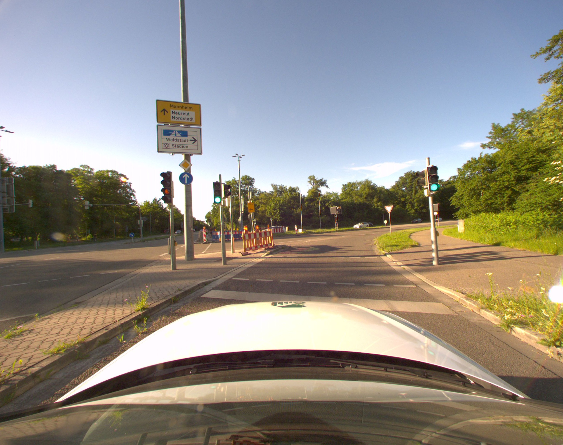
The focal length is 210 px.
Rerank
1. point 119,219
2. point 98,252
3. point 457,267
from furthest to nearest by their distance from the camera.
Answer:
1. point 119,219
2. point 98,252
3. point 457,267

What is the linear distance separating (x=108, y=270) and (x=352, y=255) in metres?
9.87

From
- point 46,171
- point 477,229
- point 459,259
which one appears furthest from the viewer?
point 46,171

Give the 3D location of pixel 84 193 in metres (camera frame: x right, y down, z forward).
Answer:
(-49.58, -6.70, 52.02)

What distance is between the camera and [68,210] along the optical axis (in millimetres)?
48525

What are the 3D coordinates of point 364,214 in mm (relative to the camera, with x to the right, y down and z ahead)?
(26392, -2295, 70106)

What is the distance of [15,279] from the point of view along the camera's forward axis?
277 inches

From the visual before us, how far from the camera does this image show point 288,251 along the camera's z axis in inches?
448

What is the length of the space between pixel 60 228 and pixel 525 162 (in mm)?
76608

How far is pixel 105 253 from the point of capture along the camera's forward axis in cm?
1527

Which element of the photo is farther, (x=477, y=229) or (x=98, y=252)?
(x=98, y=252)

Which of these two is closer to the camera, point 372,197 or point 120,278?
point 120,278

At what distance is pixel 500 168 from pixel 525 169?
1701 mm

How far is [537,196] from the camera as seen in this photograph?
37.6 ft

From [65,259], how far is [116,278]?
9.60 m

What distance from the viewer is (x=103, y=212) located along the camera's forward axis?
55876 millimetres

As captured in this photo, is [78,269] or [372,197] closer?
[78,269]

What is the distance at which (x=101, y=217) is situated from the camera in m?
58.6

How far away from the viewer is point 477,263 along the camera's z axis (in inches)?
255

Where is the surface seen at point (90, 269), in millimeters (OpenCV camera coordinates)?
(-7898, 1915, 8521)

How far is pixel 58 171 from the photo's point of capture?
153 feet

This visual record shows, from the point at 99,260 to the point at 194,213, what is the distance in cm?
607

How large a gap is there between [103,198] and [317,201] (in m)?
59.6
